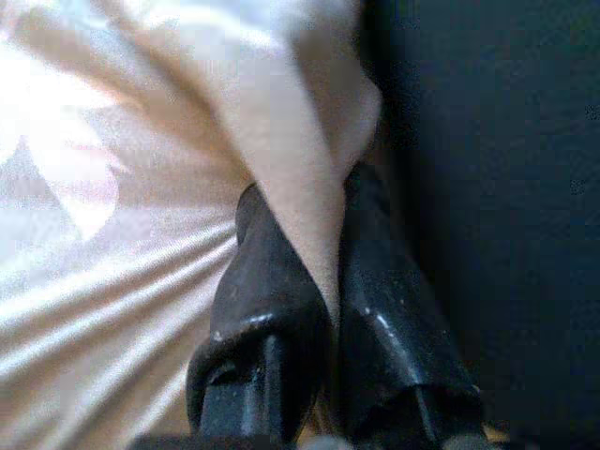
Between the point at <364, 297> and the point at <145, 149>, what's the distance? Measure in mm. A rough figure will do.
About 64 mm

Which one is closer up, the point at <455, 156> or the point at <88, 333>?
The point at <88, 333>

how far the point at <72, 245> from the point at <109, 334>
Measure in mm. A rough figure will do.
About 23 mm

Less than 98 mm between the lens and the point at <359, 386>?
Yes

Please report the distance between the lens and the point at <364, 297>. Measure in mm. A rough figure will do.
About 54 mm

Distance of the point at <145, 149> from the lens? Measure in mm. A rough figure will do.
About 89 mm

